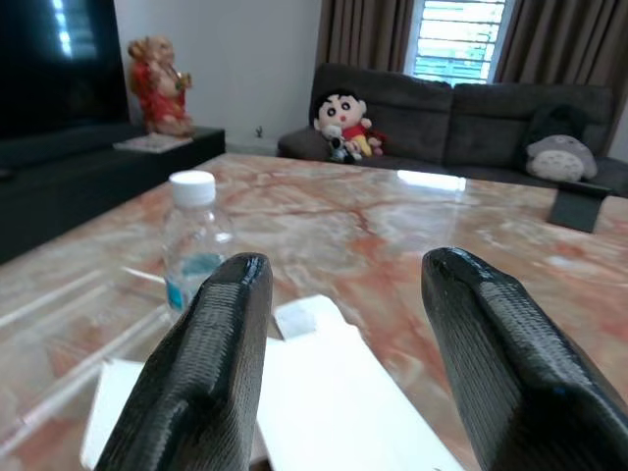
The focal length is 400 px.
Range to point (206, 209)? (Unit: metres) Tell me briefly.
Estimated at 0.273 metres.
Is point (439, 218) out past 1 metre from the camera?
No
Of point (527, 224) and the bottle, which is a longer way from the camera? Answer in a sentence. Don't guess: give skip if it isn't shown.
Point (527, 224) is more distant.
